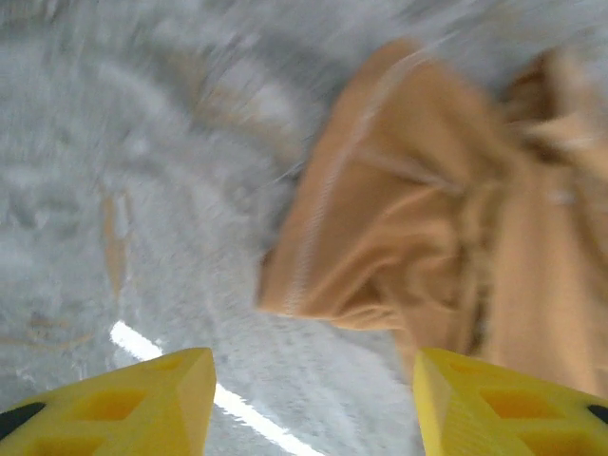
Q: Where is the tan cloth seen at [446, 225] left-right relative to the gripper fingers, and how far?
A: right 64 millimetres
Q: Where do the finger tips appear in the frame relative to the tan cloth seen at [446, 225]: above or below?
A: below
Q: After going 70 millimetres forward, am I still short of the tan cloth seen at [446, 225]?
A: yes
